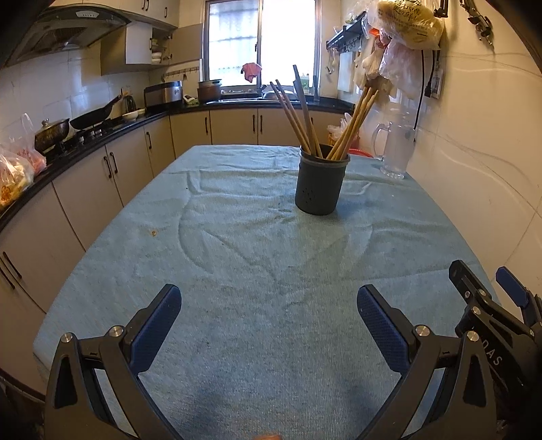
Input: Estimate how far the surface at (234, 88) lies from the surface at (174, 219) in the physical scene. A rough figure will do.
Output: Approximately 199 cm.
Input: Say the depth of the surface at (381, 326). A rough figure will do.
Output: Roughly 8 cm from the viewpoint.
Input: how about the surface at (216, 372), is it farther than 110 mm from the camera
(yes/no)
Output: yes
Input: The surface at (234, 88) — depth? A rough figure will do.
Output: Roughly 175 cm from the viewpoint.
